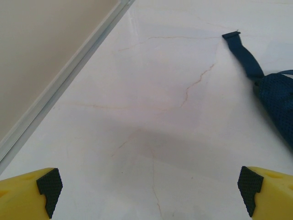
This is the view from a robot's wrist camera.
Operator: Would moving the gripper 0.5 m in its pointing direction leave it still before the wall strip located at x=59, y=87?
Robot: No
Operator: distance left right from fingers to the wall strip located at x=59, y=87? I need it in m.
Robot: 0.145 m left
